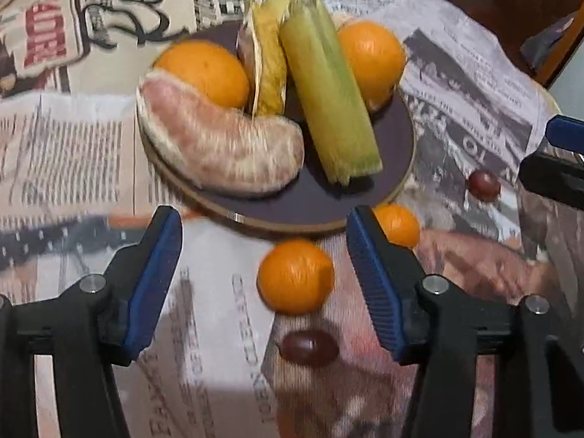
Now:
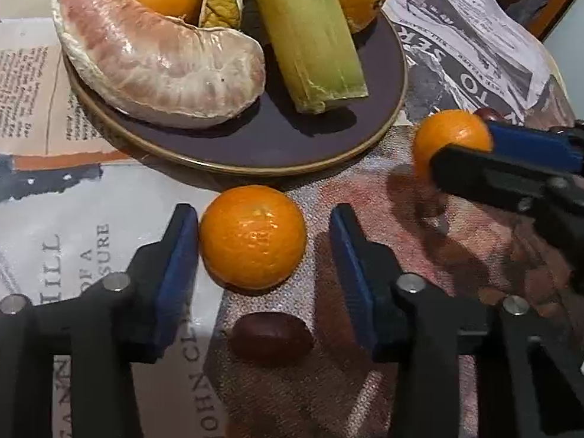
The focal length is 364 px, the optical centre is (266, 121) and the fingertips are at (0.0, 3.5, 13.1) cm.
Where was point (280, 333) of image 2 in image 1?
[315, 344]
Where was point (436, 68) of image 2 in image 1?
[441, 135]
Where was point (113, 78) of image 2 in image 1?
[192, 161]
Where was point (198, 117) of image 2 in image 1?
[256, 190]
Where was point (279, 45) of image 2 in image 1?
[315, 131]
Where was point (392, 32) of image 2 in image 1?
[404, 106]
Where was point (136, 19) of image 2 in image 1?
[207, 116]
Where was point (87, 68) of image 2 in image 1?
[170, 151]
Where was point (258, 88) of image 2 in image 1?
[299, 164]
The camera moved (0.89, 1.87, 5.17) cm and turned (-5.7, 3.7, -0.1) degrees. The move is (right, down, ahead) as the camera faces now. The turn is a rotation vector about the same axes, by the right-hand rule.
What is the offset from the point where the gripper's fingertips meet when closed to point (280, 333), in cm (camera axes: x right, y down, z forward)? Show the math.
In image 1: (315, 344)
Lens distortion: too large to triangulate
Depth ≈ 10.3 cm
Right of the camera ≈ 0.4 cm
Down from the camera ≈ 6.8 cm
From the fingertips = (right, down, depth) - fingertips = (0.4, 6.8, 10.3) - (0.0, 3.5, 13.1) = (0.4, 3.3, -2.8) cm
Between the fingers? no
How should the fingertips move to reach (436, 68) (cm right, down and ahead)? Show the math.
In image 1: (441, 135)
Lens distortion: too large to triangulate
Depth ≈ 21.8 cm
Right of the camera ≈ 11.1 cm
Down from the camera ≈ -3.5 cm
From the fingertips = (right, down, depth) - fingertips = (11.1, -3.5, 21.8) - (0.0, 3.5, 13.1) = (11.1, -7.0, 8.7) cm
Between the fingers? no
